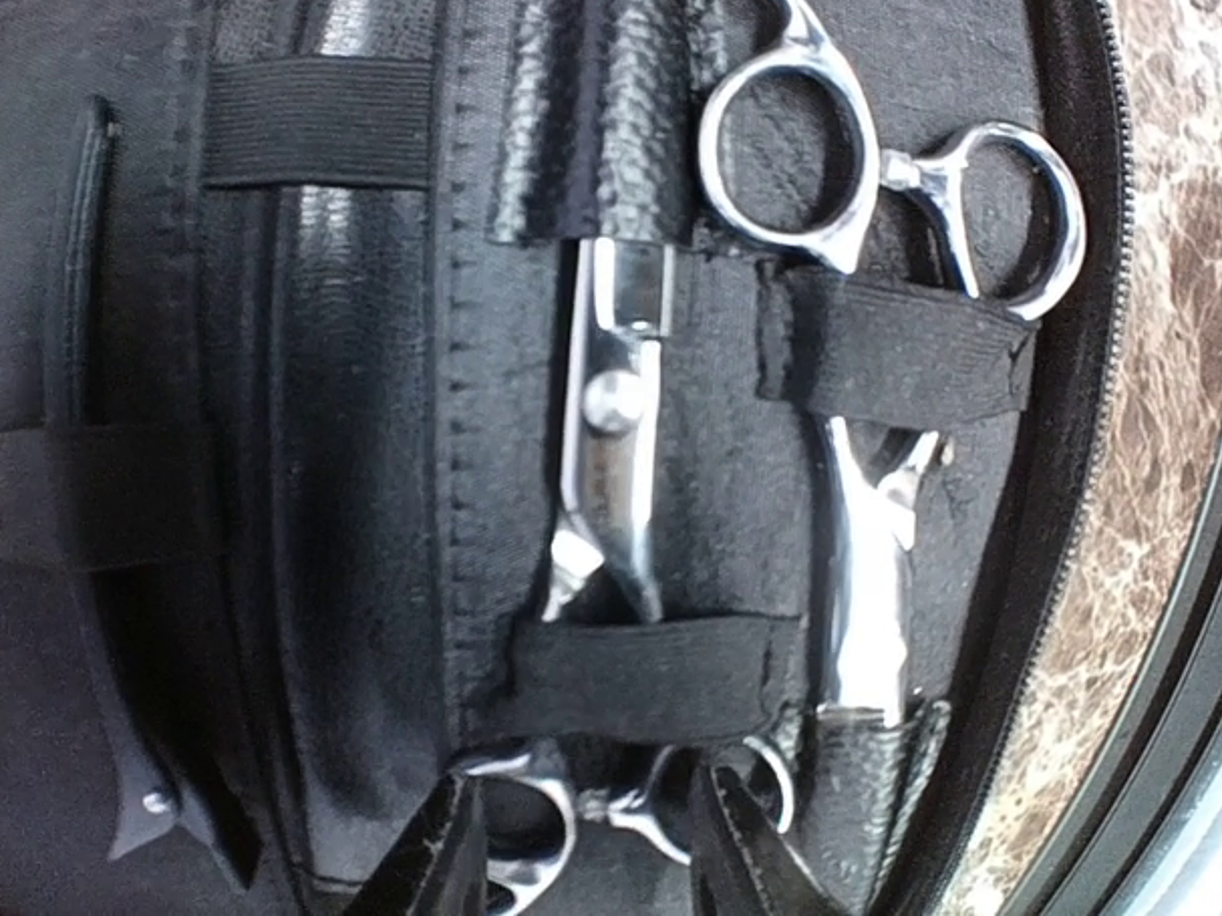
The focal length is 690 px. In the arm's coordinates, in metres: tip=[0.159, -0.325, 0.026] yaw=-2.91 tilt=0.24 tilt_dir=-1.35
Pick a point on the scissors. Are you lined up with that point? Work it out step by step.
Scissors: at (864, 653)
Going straight down, the gripper lands at: (589, 785)
Gap right in the image ≈ 0.039 m
Gap up in the image ≈ 0.023 m
Image right, in the arm's axes = (cos(yaw), sin(yaw)) = (cos(-2.91), sin(-2.91)) = (-0.973, -0.230)
Image up, in the arm's axes = (-sin(yaw), cos(yaw)) = (0.230, -0.973)
Move = gap right × image right + gap up × image up = 0.039 × (-0.973, -0.230) + 0.023 × (0.230, -0.973) = (-0.033, -0.031) m
New position = tip + move = (0.159, -0.325) + (-0.033, -0.031) = (0.126, -0.356) m
Length of the move = √((-0.033)² + (-0.031)²) = 0.045 m
Lined up (within 0.02 m)? 0.045 ≥ 0.02, so no
